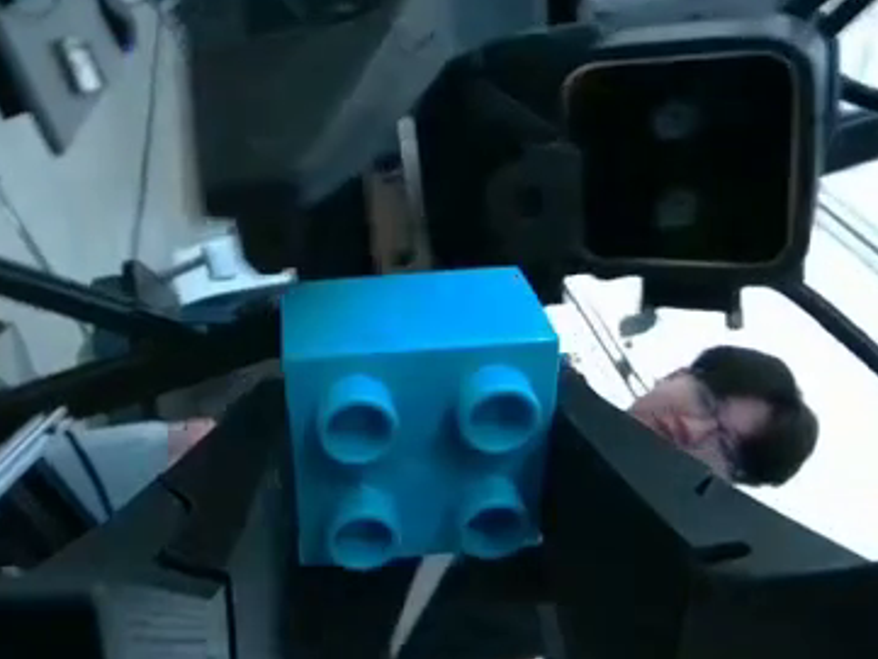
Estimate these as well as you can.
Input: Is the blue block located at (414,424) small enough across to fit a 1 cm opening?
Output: no
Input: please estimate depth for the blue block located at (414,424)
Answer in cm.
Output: 9 cm
